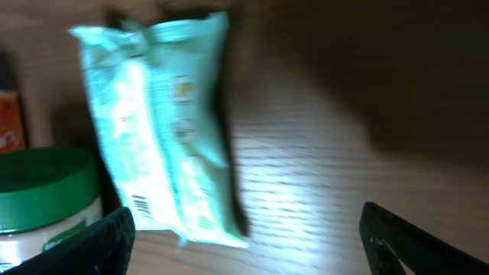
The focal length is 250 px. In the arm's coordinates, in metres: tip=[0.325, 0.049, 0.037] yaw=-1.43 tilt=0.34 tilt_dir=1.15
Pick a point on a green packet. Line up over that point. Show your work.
Green packet: at (150, 66)
Where the gripper would land: (267, 177)
Gap right in the picture ≈ -0.050 m
Gap up in the picture ≈ 0.061 m
Picture right, in the arm's axes = (cos(yaw), sin(yaw)) = (cos(-1.43), sin(-1.43)) = (0.140, -0.990)
Picture up, in the arm's axes = (-sin(yaw), cos(yaw)) = (0.990, 0.140)
Move = gap right × picture right + gap up × picture up = -0.050 × (0.140, -0.990) + 0.061 × (0.990, 0.140) = (0.053, 0.058) m
New position = tip + move = (0.325, 0.049) + (0.053, 0.058) = (0.378, 0.107) m
Distance to move = √(0.053² + 0.058²) = 0.079 m
Lined up before the move (within 0.02 m)? 0.079 ≥ 0.02, so no
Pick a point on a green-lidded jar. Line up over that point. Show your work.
Green-lidded jar: at (50, 197)
Where the gripper would land: (267, 177)
Gap right in the picture ≈ -0.109 m
Gap up in the picture ≈ -0.008 m
Picture right, in the arm's axes = (cos(yaw), sin(yaw)) = (cos(-1.43), sin(-1.43)) = (0.140, -0.990)
Picture up, in the arm's axes = (-sin(yaw), cos(yaw)) = (0.990, 0.140)
Move = gap right × picture right + gap up × picture up = -0.109 × (0.140, -0.990) + (-0.008) × (0.990, 0.140) = (-0.023, 0.107) m
New position = tip + move = (0.325, 0.049) + (-0.023, 0.107) = (0.302, 0.156) m
Distance to move = √((-0.023)² + 0.107²) = 0.109 m
Lined up before the move (within 0.02 m)? 0.109 ≥ 0.02, so no
